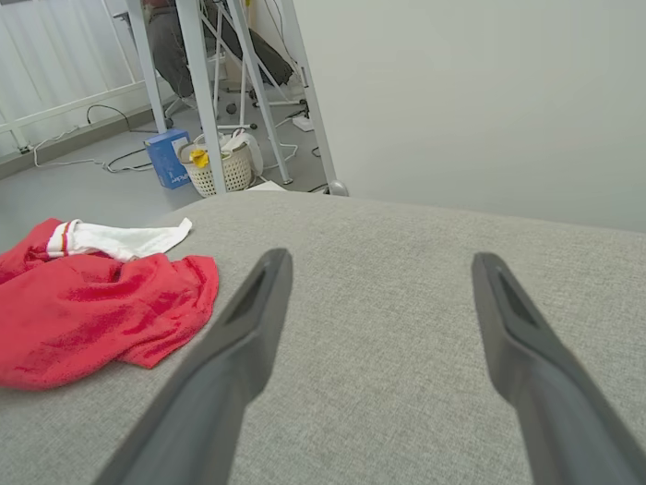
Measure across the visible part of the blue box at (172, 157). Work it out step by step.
Real span ≈ 18.8 cm
Edge pixels: (164, 133), (183, 184)
Span in the image = √((183 − 164)² + (184 − 133)²) = 54 px
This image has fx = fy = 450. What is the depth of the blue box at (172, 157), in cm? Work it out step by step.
Distance = focal length × real span / span in the image = 450 × 18.8 / 54 = 156.7 cm
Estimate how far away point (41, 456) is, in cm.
24.4
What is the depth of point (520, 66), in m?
0.513
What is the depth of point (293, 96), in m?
2.407
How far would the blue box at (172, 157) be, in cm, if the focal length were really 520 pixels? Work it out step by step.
Distance = focal length × real span / span in the image = 520 × 18.8 / 54 = 181.0 cm
